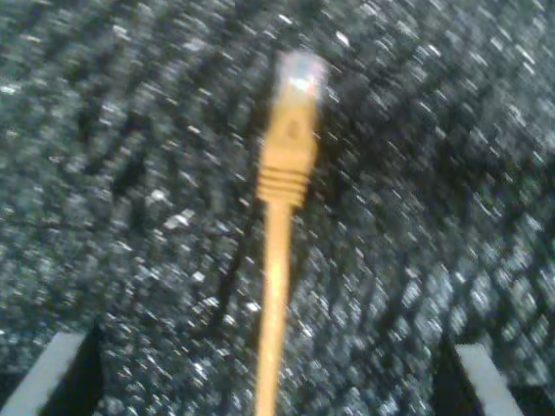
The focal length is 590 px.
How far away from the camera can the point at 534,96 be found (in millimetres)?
160

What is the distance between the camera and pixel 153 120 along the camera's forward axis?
0.158m

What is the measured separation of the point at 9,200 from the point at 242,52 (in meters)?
0.076

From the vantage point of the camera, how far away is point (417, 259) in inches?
6.88

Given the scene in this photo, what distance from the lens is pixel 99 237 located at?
17.0 cm

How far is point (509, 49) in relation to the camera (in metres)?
0.155

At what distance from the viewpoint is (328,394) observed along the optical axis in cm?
19.2

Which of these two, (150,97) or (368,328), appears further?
(368,328)

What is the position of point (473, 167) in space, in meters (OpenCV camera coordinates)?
(0.054, -0.011, 0.166)

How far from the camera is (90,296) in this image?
17.7 centimetres

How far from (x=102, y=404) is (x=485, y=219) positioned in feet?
0.430

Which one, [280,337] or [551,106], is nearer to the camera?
[551,106]

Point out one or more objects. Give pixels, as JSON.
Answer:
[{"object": "cable", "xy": [276, 261]}]

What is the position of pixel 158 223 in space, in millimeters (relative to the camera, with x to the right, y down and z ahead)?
(-34, 4, 169)

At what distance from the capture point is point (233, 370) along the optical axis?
0.188 metres

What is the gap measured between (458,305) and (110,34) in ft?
0.409

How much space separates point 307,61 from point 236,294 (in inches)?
2.79
